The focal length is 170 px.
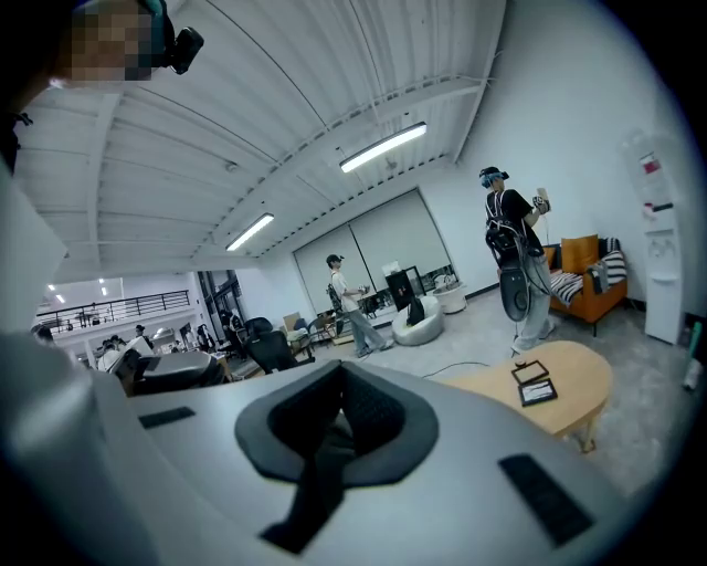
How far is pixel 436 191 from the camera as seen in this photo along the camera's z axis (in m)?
2.73

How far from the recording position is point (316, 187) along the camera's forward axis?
240.1 centimetres

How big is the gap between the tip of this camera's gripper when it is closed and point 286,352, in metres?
1.51

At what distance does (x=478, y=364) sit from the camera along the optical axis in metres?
1.13

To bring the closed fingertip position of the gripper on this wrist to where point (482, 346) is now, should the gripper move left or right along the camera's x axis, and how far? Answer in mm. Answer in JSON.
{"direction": "right", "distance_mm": 1329}

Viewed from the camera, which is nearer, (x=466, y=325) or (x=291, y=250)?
(x=466, y=325)

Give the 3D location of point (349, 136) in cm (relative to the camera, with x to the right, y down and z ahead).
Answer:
(2.6, -152.0, 143.3)

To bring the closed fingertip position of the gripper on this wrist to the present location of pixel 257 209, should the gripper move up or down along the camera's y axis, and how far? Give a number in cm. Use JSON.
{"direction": "up", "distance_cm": 117.5}

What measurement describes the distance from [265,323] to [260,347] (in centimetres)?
22.5

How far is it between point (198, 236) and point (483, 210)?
16.103 feet

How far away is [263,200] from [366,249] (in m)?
2.14

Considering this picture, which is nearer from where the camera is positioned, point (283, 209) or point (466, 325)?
point (466, 325)

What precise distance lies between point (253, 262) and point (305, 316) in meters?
2.01

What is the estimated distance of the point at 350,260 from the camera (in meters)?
3.60

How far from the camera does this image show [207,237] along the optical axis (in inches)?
90.20

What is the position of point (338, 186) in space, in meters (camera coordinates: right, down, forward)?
(-0.144, -1.597, 2.583)

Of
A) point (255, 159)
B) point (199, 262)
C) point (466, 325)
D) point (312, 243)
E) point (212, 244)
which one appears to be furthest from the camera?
point (312, 243)

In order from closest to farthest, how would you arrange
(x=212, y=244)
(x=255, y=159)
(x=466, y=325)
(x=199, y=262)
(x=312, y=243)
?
1. (x=255, y=159)
2. (x=466, y=325)
3. (x=212, y=244)
4. (x=199, y=262)
5. (x=312, y=243)

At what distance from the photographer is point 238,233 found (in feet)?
8.68

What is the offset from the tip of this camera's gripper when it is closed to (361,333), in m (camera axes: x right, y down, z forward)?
(0.220, 0.704, 2.270)

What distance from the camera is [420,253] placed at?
3099 mm

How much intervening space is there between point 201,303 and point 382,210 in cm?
607.0

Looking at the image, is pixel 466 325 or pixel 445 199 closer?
pixel 466 325

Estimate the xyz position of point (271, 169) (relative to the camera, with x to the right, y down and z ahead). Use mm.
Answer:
(-902, -1330, 1674)

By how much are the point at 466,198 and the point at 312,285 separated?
148.29 inches

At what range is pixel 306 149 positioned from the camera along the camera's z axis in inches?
60.99

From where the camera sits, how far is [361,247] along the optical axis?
11.484 feet
